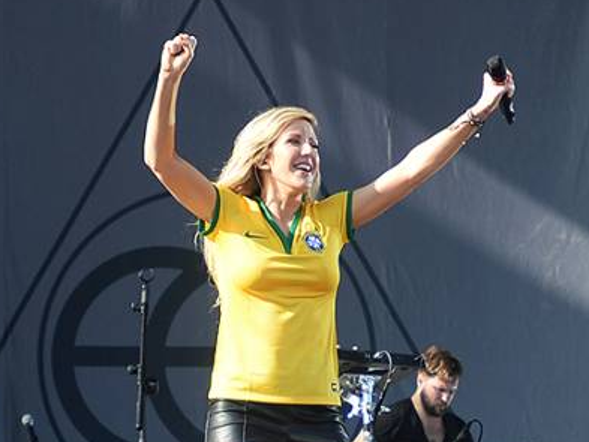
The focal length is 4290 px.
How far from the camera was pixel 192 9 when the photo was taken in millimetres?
17718

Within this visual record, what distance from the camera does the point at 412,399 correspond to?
1715cm

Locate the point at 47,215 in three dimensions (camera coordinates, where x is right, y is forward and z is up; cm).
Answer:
(-101, 1758, 2)

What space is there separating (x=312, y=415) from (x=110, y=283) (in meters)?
7.57

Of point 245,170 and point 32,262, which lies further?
point 32,262

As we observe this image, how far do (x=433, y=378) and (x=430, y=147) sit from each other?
21.2 feet

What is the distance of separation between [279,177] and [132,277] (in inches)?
283

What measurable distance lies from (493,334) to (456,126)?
746 cm

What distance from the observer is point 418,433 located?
1698 cm

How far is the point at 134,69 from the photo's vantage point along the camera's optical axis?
17.7 m

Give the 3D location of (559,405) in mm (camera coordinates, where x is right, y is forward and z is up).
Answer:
(1089, 17669, -757)

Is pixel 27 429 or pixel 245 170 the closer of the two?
pixel 245 170

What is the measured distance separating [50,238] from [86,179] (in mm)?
300

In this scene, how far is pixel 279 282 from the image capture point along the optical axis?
398 inches

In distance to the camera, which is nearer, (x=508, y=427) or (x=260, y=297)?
(x=260, y=297)

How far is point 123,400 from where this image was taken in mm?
17440

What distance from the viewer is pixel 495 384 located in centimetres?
1769

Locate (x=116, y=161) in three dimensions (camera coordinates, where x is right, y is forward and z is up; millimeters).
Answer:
(-734, 17658, 247)

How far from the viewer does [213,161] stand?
17714 millimetres

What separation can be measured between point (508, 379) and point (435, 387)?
3.24ft

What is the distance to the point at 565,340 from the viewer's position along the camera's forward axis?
17744 millimetres
